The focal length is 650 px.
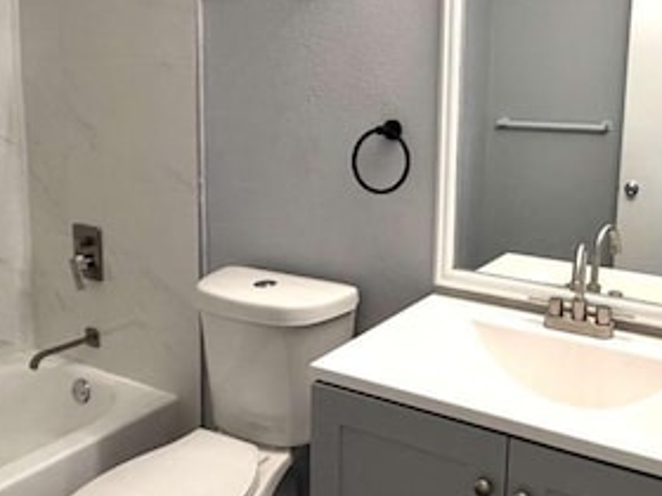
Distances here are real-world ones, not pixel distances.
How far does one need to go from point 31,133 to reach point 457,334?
1672 mm

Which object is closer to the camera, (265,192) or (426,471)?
(426,471)

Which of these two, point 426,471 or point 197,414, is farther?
point 197,414

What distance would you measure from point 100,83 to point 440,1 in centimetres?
116

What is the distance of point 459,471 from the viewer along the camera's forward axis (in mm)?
1090

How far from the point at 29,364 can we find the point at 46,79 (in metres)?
0.93

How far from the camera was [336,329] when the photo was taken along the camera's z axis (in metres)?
1.70

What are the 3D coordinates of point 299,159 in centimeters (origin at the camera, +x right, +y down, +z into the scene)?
(-7, -24, 177)

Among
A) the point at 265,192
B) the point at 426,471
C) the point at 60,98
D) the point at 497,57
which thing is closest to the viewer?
the point at 426,471

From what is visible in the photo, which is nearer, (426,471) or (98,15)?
(426,471)

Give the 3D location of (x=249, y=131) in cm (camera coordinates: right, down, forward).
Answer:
(-21, -33, 185)

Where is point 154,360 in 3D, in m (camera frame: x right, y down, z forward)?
(-0.51, 0.33, 2.22)

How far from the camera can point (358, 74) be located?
162 centimetres

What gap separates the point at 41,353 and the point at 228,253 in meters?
0.74

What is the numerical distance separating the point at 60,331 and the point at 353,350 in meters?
1.50

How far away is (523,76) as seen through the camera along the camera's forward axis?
1.38 m

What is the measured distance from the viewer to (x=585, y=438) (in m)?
0.94

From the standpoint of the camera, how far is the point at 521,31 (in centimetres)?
136

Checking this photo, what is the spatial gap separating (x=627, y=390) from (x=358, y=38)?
103 cm

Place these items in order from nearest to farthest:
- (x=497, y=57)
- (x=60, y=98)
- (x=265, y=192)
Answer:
(x=497, y=57) → (x=265, y=192) → (x=60, y=98)

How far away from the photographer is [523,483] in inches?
40.1

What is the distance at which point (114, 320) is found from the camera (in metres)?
2.30

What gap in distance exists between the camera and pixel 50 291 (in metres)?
2.48
